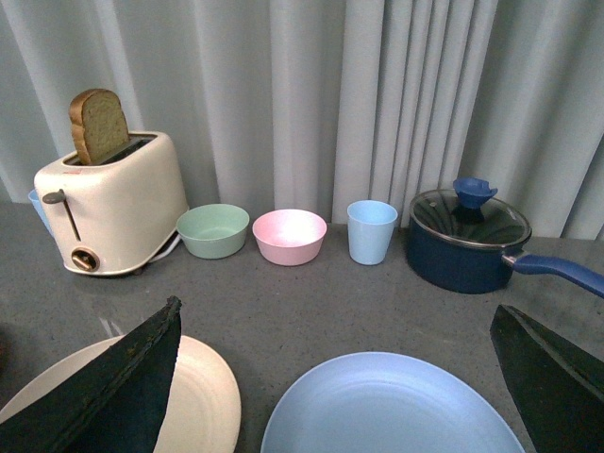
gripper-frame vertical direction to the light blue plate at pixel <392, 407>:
down
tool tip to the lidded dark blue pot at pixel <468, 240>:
43.8 cm
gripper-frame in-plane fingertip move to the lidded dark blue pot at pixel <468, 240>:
20.6 cm right and 18.4 cm down
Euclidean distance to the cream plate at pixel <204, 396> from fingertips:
31.8 cm
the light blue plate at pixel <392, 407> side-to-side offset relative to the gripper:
8.1 cm right
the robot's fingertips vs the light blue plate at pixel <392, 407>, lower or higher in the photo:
higher
